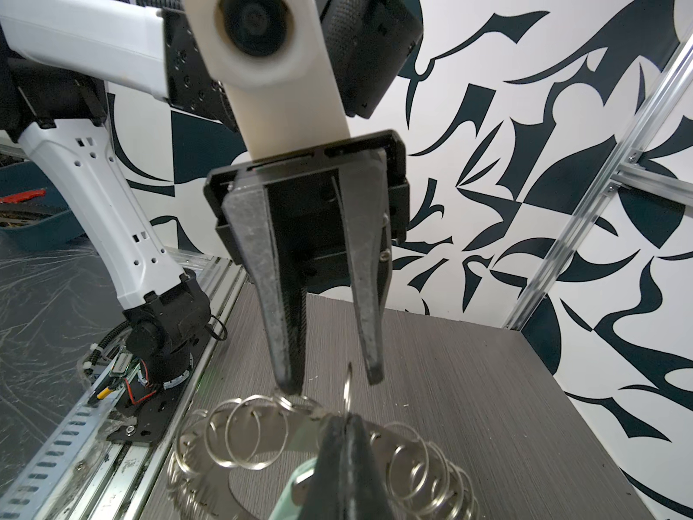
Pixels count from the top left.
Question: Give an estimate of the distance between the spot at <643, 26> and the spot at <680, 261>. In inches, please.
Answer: 15.4 inches

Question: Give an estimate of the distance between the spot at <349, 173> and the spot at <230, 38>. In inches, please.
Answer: 2.4 inches

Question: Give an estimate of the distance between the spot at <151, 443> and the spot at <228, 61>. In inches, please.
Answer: 16.8 inches

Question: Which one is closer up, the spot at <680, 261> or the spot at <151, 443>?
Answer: the spot at <151, 443>

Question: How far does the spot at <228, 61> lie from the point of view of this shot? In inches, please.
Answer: 3.7 inches

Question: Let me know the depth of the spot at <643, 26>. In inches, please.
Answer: 20.4 inches

